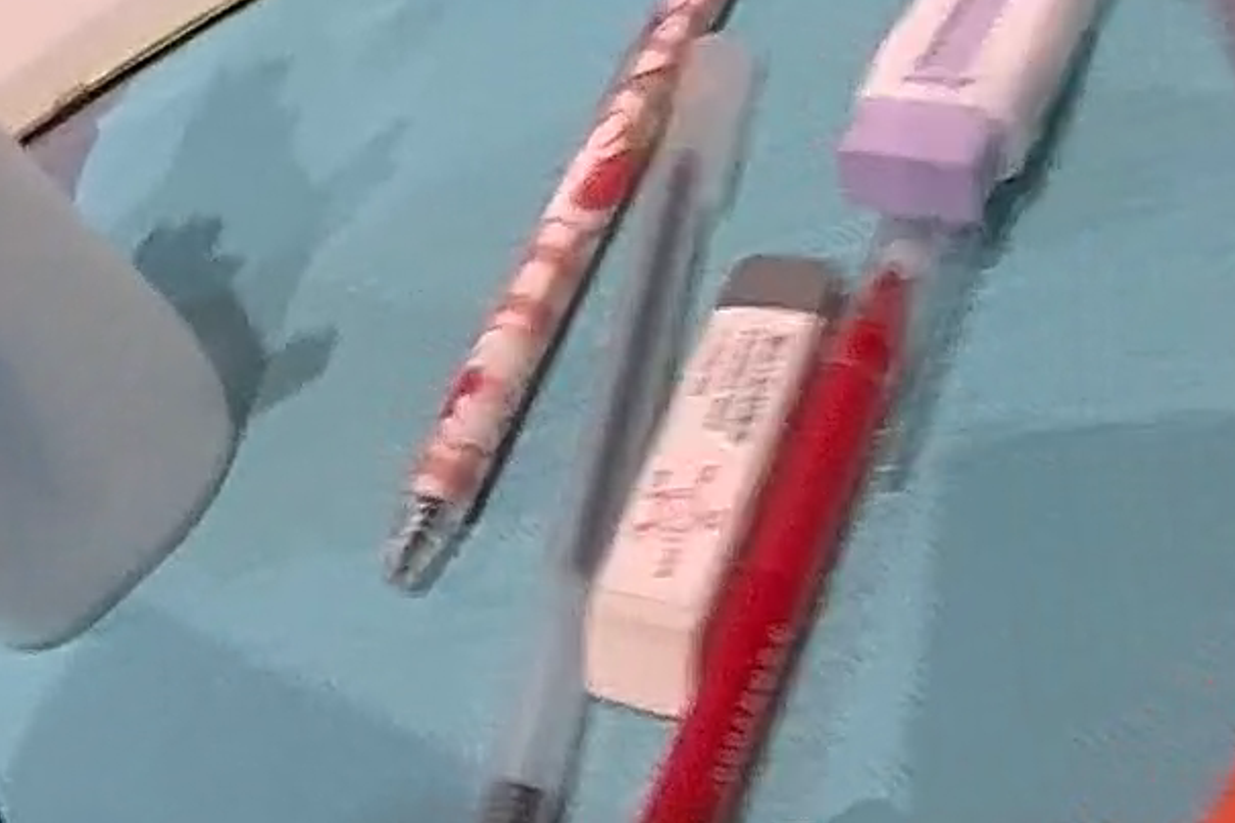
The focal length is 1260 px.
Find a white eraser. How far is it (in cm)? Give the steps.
Position in the image: (711, 478)
Edge pixels: (618, 704), (767, 307)
Size in the image = √((767 − 618)² + (704 − 307)²) = 424 px
Real size ≈ 5.6 cm
Distance from the camera = focal length × real size / size in the image = 1260 × 5.6 / 424 = 16.6 cm
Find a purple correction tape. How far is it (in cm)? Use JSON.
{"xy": [976, 60], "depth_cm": 16.5}
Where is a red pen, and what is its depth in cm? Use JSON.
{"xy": [772, 560], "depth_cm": 15.1}
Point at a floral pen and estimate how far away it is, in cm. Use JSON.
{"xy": [568, 254], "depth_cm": 19.1}
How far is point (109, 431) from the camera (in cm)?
18.5
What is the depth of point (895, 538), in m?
0.155
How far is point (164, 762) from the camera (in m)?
0.180
